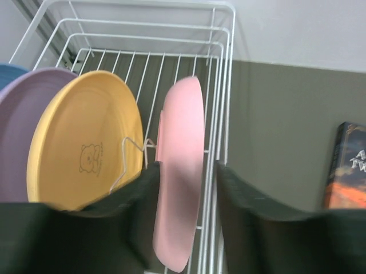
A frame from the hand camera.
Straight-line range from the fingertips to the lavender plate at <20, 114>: 18.4 cm.
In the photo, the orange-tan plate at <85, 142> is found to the left of the gripper.
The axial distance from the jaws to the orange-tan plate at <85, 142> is 7.1 cm.
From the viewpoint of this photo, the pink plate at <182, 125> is 14.7 cm away.
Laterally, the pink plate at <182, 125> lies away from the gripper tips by 0.4 cm to the left.
